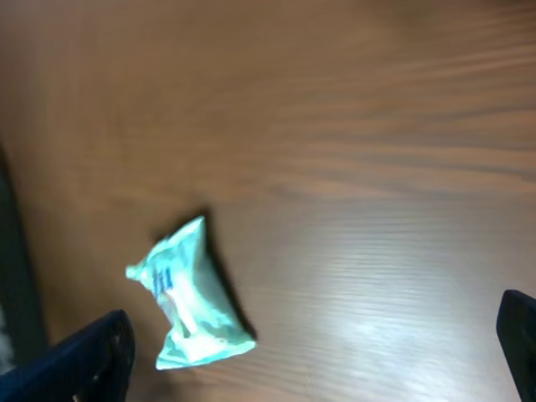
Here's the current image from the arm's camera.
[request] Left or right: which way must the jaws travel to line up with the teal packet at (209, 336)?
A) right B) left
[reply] B
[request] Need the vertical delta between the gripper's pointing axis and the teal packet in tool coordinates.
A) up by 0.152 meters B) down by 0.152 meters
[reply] B
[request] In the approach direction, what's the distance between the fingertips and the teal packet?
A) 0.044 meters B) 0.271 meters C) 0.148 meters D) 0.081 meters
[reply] C
